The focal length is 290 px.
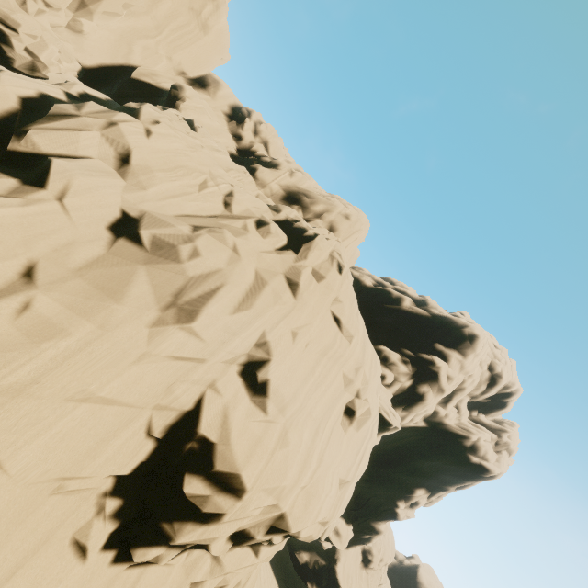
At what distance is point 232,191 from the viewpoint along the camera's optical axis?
14602 mm

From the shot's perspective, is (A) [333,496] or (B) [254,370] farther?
(A) [333,496]

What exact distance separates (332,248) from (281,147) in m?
21.3

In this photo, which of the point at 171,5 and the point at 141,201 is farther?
the point at 171,5

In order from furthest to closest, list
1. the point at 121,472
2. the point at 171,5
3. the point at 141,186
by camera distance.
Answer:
the point at 171,5 → the point at 141,186 → the point at 121,472

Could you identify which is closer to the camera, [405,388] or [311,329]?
[311,329]

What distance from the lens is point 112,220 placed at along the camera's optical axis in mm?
9133

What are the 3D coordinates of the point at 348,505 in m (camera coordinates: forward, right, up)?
(37.38, 6.95, -26.92)

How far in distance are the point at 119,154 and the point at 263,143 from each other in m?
21.9

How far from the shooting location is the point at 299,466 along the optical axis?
1033 cm

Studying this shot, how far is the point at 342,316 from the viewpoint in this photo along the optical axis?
42.0 feet

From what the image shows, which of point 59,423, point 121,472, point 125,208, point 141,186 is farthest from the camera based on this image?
point 141,186

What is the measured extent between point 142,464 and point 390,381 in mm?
21641

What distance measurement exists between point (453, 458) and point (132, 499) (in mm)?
34366

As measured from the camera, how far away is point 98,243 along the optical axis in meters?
8.25

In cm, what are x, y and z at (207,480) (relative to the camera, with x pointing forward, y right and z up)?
(863, -255, -549)

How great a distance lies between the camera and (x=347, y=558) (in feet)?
130

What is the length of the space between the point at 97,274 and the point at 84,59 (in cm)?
2655

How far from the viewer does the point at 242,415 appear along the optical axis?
31.1 feet

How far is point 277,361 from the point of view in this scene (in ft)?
33.0

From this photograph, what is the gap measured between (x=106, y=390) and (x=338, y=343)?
8456 millimetres

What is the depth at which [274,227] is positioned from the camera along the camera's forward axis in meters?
13.9

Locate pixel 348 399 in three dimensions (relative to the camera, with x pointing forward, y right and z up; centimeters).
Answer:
(1331, 248, -476)
